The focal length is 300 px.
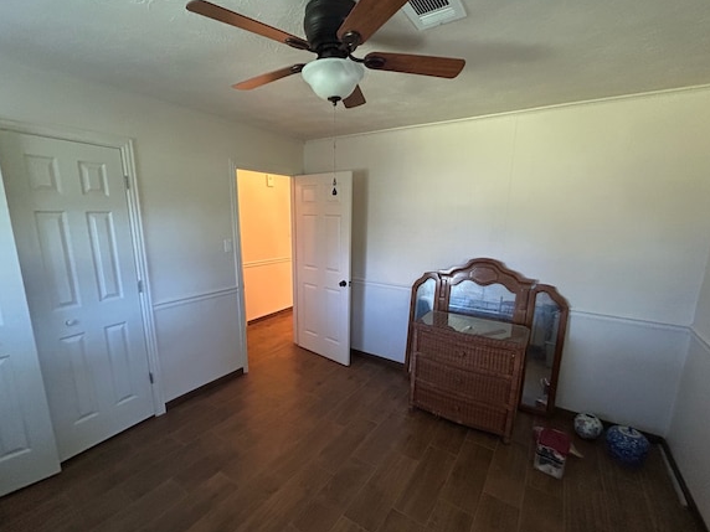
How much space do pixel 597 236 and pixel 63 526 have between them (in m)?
3.60

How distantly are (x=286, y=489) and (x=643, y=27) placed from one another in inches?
110

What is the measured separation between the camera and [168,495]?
170 centimetres

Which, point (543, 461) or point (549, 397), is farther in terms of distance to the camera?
point (549, 397)

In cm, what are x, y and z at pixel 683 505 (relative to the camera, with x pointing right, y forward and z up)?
(180, 173, -131)

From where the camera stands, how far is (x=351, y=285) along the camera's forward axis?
327 centimetres

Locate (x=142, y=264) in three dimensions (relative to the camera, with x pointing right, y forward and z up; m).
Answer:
(-1.54, 2.13, 0.01)

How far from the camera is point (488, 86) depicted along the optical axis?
1.84 m

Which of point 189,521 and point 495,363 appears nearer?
point 189,521

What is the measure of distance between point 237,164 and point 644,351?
3.43 m

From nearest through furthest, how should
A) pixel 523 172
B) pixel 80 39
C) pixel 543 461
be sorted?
pixel 80 39 → pixel 543 461 → pixel 523 172

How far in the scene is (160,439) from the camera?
2110 millimetres

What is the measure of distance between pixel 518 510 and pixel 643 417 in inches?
50.9

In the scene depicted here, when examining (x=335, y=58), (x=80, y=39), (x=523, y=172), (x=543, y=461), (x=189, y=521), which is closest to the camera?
(x=335, y=58)

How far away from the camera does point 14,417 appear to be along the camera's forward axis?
1.63m

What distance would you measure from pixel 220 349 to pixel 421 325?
1.81 m

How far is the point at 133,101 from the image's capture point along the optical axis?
1.98m

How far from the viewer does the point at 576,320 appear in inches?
91.6

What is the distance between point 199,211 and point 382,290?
1.85m

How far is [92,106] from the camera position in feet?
5.95

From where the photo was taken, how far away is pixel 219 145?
8.19 ft

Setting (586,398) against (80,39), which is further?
(586,398)

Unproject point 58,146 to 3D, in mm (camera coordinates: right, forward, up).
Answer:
(-1734, 1712, 697)
